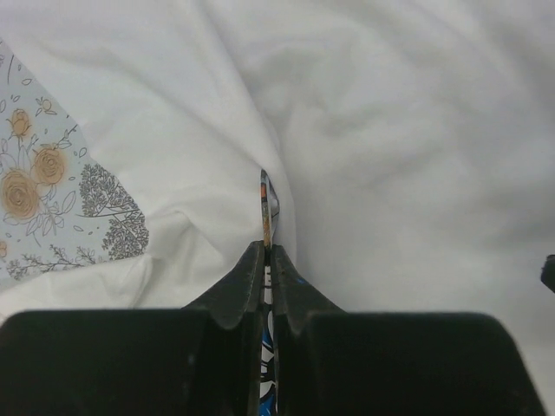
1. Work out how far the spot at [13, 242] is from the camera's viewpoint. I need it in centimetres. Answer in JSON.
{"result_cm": 27.2}
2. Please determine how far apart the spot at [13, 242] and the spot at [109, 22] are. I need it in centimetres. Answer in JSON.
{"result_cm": 18.9}
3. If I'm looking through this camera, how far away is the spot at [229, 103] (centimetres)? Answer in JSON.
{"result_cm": 19.4}
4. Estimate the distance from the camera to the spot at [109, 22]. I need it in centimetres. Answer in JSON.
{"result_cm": 21.5}
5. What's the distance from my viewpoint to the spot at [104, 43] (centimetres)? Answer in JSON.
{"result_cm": 21.8}
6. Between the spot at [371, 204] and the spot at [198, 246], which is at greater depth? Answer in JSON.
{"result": "spot at [198, 246]"}
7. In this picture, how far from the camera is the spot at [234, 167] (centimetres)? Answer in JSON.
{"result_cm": 19.9}
